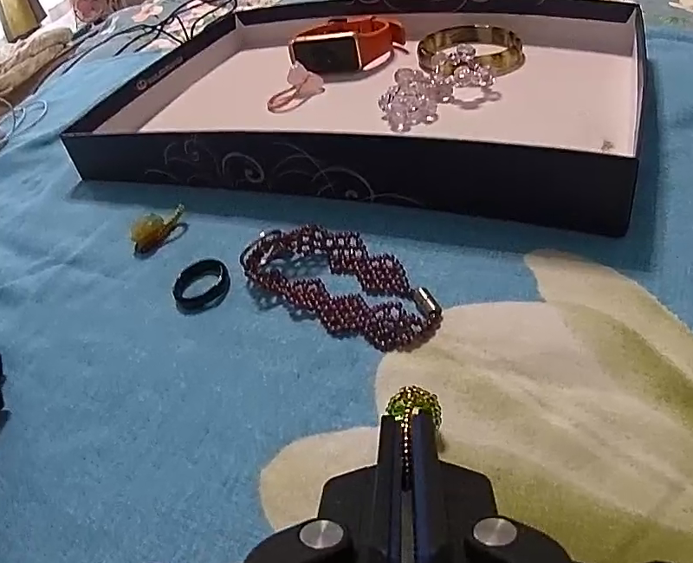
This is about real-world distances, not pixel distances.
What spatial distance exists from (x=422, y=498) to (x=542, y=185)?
0.381 ft

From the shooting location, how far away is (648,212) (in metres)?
0.169

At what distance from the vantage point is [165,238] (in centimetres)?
22.4

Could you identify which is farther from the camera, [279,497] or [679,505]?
[279,497]

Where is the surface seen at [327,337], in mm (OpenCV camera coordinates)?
(-6, 17, 163)

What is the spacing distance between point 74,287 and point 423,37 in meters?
0.259

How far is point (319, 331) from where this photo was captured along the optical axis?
166 millimetres

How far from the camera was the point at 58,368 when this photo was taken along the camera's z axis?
182mm

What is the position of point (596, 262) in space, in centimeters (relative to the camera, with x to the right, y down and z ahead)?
(8.0, -0.7, 15.9)

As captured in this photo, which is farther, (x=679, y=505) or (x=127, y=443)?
(x=127, y=443)

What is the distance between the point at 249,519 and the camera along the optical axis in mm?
126

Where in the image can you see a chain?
(417, 404)

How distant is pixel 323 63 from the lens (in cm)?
30.1

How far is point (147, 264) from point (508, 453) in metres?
0.162

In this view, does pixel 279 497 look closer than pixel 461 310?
Yes

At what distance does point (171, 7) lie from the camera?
103.8 centimetres

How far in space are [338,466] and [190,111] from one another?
0.265m

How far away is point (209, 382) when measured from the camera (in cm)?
16.1
